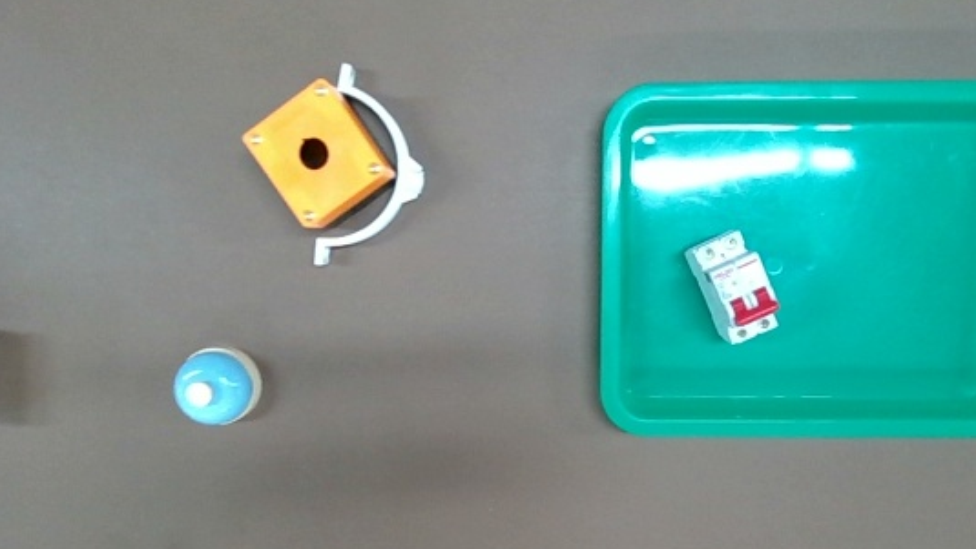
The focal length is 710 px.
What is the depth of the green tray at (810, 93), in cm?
53.2
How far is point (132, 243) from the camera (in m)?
0.57
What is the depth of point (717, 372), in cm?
56.6
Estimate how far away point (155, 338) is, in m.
0.58
